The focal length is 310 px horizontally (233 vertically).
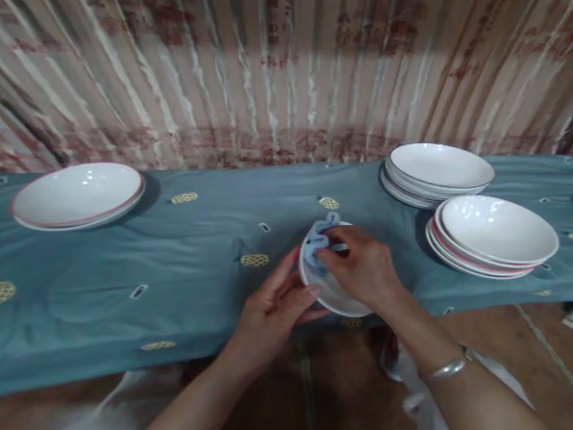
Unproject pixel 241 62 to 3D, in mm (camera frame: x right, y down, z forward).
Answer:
(-127, -573, 842)

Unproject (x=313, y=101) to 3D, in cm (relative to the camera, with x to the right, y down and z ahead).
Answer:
(9.3, -50.8, 98.2)

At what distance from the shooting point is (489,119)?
0.97 m

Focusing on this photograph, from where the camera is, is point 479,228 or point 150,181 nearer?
point 479,228

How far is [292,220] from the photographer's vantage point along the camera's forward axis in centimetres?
51.5

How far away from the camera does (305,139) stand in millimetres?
1107

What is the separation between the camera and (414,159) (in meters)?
0.49

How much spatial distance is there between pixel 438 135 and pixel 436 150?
609 millimetres

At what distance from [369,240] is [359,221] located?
7.20 inches

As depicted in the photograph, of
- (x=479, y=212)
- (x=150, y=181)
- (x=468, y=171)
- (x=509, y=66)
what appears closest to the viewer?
(x=479, y=212)

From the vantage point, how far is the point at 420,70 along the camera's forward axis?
811 millimetres

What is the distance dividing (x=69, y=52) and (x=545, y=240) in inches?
44.99

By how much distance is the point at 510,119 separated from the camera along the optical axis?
3.135 feet

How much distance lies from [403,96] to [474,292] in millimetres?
803

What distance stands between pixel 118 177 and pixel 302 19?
688 mm

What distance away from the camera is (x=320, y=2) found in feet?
2.27

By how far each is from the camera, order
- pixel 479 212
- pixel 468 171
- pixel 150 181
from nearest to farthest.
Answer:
pixel 479 212 < pixel 468 171 < pixel 150 181

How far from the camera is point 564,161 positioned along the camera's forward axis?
0.62 m

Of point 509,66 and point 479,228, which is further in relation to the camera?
point 509,66

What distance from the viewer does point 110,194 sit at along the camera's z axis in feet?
1.62

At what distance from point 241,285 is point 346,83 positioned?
2.745ft

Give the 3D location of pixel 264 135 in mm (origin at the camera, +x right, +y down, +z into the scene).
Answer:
(-75, -382, 1097)

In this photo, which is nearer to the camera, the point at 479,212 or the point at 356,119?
the point at 479,212
